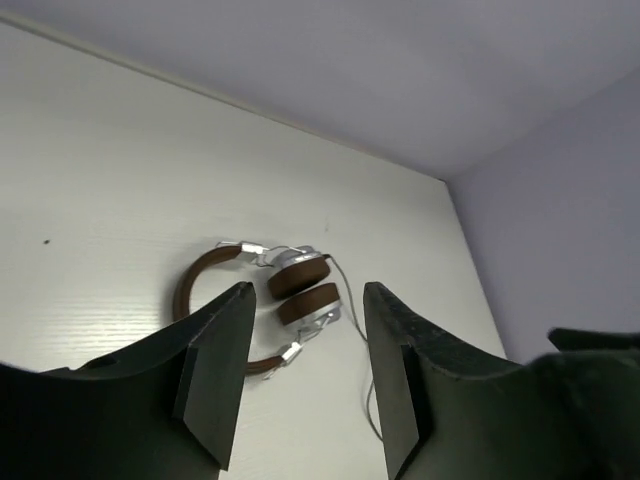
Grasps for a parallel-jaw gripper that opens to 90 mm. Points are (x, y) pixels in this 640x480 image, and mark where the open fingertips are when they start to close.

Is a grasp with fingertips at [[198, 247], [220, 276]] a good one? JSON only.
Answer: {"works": true}

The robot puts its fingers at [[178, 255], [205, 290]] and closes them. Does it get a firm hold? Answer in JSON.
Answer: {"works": true}

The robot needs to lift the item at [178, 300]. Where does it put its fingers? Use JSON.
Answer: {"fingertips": [[199, 248], [219, 276]]}

